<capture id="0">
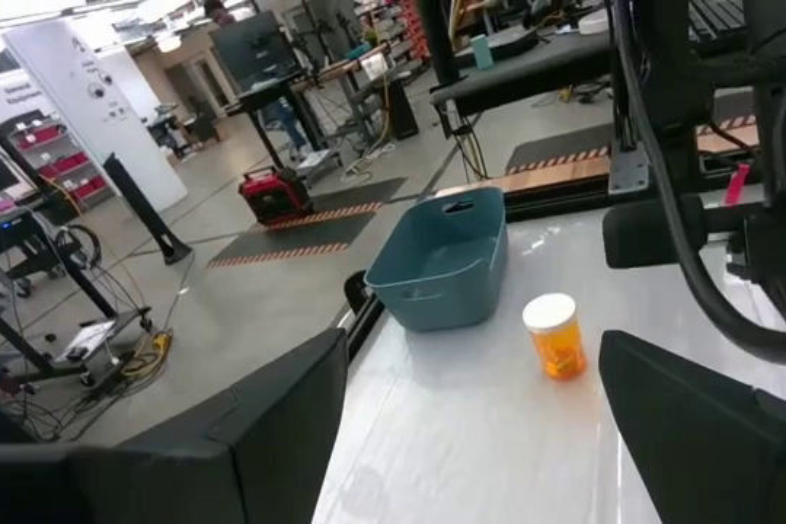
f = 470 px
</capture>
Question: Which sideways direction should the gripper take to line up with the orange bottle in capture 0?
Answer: Right.

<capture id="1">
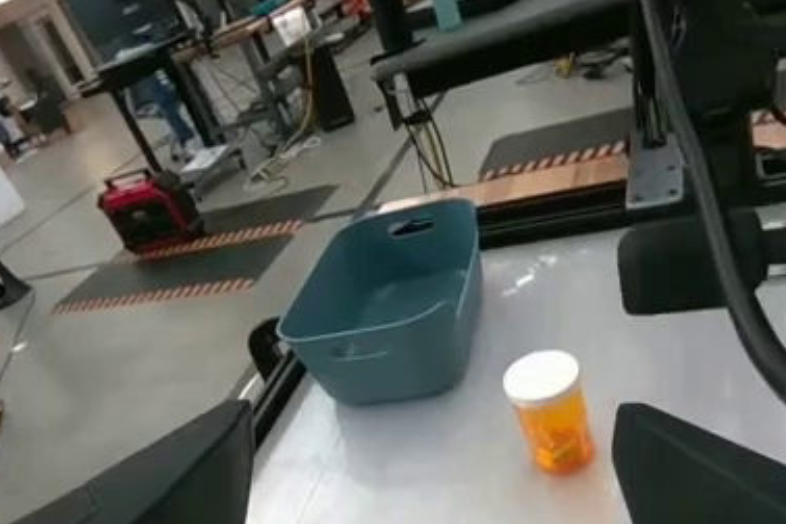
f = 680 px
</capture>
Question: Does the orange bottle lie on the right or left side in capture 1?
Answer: Right.

